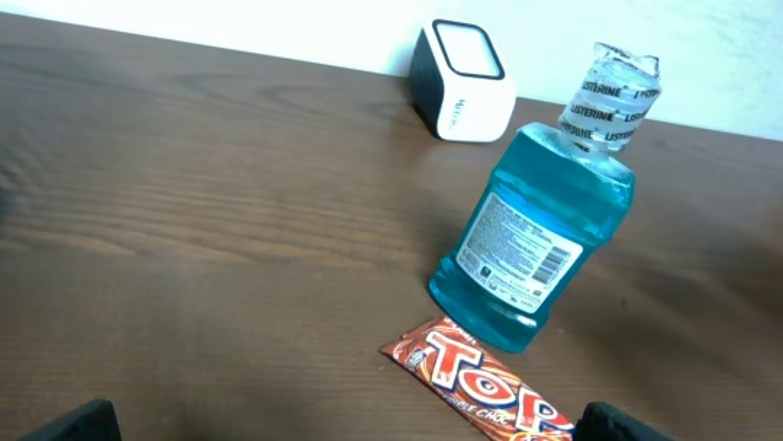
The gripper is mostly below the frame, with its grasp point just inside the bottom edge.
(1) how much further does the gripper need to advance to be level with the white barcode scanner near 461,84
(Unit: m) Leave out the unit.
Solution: 0.43
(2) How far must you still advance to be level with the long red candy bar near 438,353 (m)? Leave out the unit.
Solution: 0.16
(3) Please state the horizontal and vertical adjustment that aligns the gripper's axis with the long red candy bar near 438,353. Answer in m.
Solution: right by 0.06 / down by 0.10
